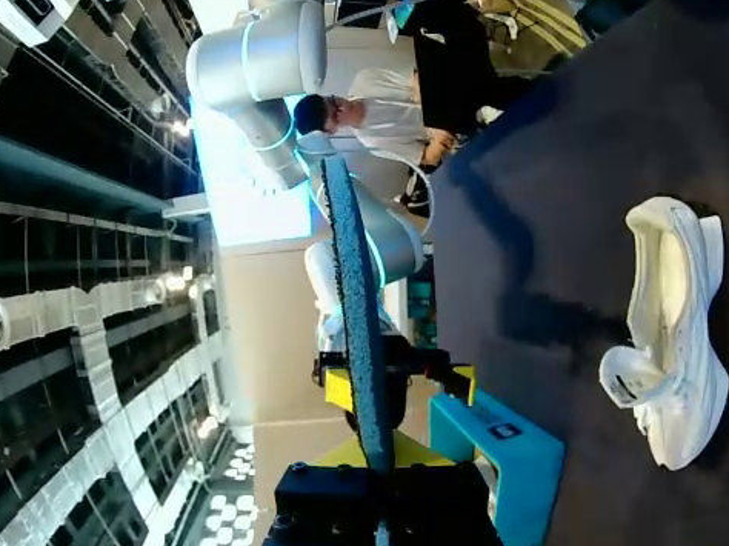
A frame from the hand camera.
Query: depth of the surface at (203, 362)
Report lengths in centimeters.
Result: ~610.8 centimeters.
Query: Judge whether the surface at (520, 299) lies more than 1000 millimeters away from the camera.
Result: No.
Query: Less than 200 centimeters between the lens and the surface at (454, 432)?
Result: Yes.
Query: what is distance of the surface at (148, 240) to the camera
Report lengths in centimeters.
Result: ~501.4 centimeters.
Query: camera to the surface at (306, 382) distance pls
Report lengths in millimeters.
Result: ~2521 millimeters.
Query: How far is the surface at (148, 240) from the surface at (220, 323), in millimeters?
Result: ~2283 millimeters.
